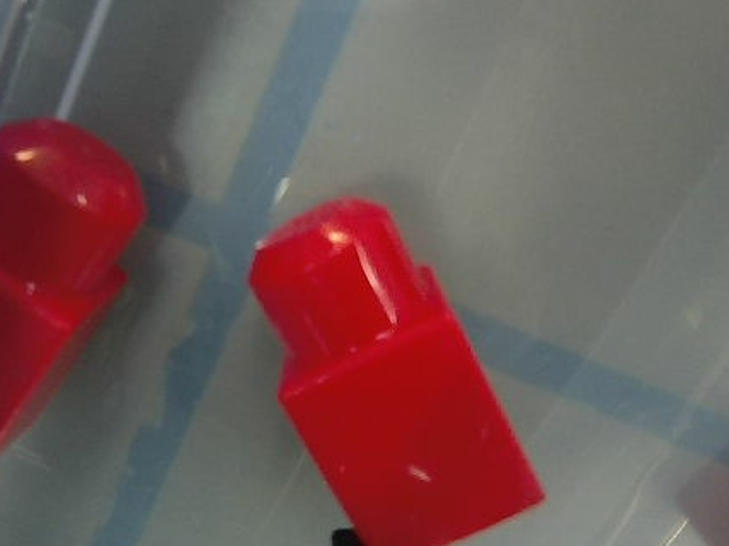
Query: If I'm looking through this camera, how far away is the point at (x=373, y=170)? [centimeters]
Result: Estimated at 15.0 cm.
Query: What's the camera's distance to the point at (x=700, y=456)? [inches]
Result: It's roughly 6.8 in from the lens.
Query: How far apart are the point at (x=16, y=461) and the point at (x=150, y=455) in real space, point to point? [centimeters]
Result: Around 2.9 cm.
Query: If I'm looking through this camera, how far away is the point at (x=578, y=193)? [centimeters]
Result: I'd estimate 15.4 cm.
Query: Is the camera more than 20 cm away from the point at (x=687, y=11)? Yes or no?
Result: no
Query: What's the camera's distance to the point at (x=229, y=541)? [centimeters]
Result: I'd say 17.2 cm.
